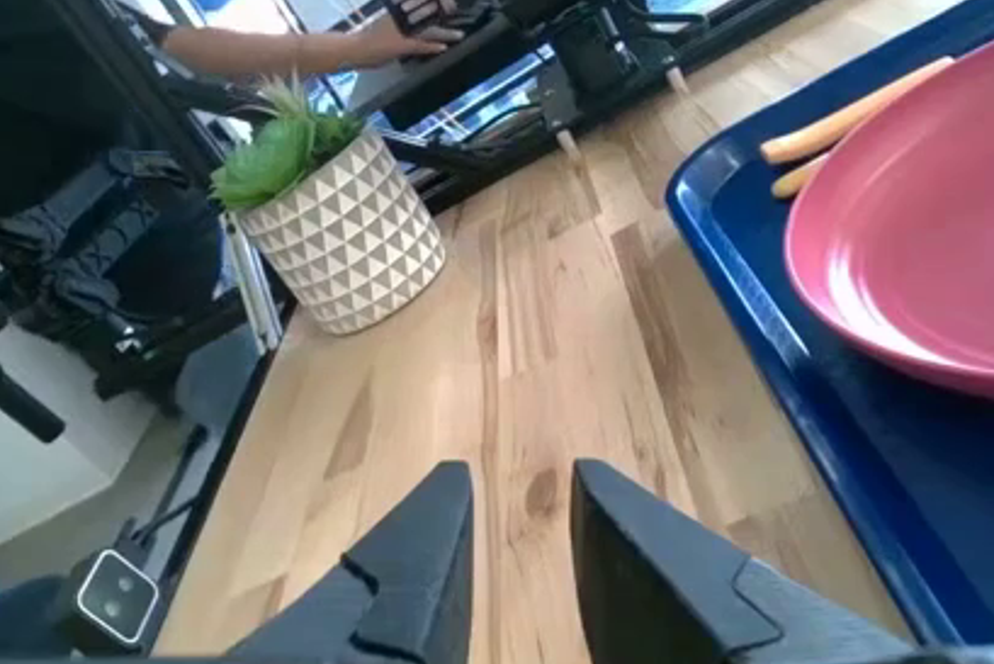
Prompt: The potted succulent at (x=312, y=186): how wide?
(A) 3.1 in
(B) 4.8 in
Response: B

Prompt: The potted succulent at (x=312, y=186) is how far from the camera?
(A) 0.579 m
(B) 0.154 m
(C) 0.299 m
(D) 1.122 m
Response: A

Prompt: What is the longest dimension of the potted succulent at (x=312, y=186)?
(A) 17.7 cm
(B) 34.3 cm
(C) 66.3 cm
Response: A

